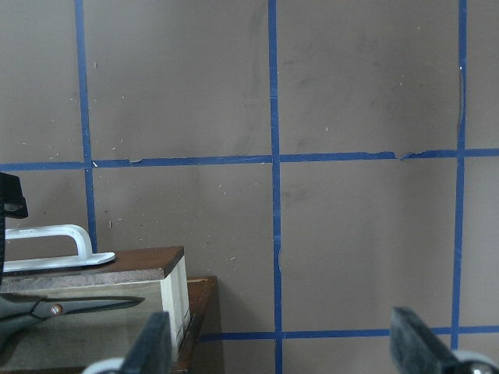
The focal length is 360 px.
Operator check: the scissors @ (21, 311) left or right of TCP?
left

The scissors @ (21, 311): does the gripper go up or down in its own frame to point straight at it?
down

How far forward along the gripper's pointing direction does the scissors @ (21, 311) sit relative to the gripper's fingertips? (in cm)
13 centimetres

